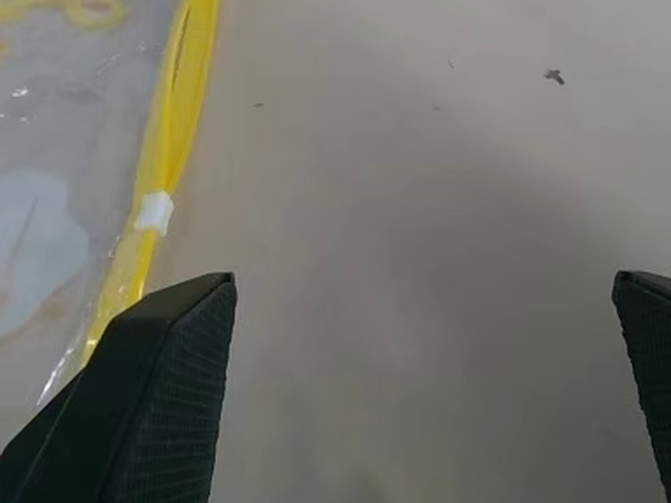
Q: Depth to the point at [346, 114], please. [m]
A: About 0.218m.
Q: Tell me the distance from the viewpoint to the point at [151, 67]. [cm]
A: About 22.0cm.
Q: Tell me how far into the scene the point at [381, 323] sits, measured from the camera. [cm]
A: About 17.5cm.
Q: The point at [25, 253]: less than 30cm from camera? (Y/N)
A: Y.
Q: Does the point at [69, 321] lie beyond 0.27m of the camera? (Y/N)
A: N.
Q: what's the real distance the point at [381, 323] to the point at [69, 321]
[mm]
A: About 75mm.
